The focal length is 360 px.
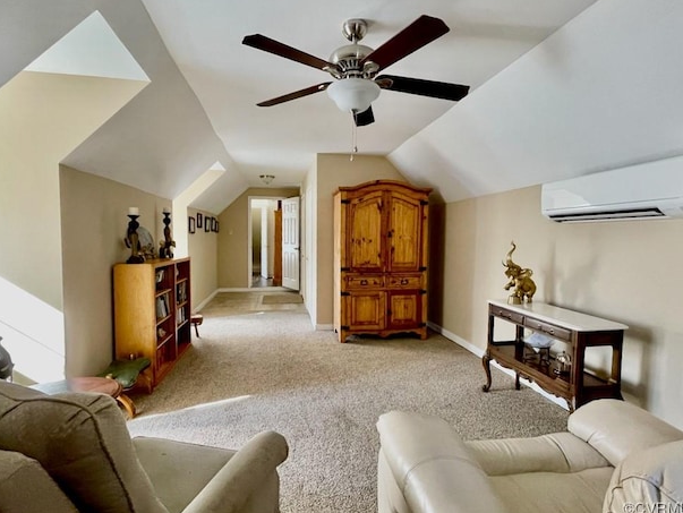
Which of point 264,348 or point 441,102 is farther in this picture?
point 264,348

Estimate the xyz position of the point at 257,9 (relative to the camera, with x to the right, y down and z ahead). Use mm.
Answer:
(-417, -1228, 1760)

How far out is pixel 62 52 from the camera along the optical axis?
1893 mm

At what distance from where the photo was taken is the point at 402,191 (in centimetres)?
438

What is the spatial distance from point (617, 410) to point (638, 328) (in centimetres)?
112

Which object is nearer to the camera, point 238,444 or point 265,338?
point 238,444

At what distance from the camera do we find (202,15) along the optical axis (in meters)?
1.80

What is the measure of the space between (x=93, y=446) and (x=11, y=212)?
241 cm

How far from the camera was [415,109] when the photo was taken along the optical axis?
307 centimetres

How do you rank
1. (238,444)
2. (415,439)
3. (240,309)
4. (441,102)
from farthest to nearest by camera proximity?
(240,309)
(441,102)
(238,444)
(415,439)

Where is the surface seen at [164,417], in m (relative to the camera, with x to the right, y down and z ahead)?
(-1.26, 1.15, 2.55)

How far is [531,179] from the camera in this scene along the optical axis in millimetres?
3077

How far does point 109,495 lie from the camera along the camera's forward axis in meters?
0.69

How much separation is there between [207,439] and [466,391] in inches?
80.1

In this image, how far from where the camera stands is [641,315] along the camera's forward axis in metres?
2.24

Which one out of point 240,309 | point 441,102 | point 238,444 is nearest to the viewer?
point 238,444

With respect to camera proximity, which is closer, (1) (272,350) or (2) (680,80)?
(2) (680,80)

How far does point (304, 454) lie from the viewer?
6.97 feet

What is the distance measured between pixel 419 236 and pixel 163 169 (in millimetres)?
2976

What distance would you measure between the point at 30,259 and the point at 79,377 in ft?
2.82

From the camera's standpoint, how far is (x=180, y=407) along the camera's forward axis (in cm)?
271

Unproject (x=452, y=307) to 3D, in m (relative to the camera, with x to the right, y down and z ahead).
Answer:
(1.40, 0.64, 4.55)

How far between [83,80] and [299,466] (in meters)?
2.63
